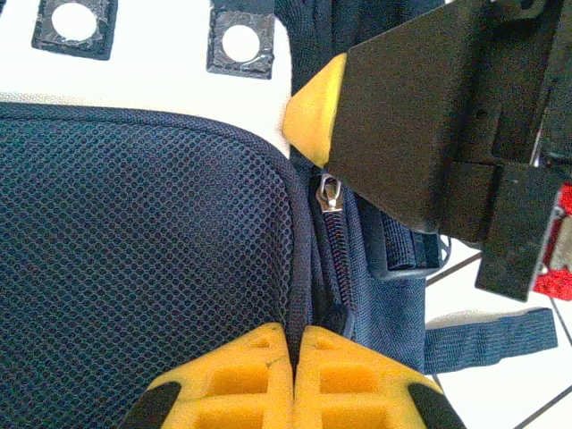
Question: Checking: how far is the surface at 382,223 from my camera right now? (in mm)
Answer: 142 millimetres

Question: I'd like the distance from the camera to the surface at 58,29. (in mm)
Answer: 124 millimetres

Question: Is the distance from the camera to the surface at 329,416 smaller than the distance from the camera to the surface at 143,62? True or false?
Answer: True

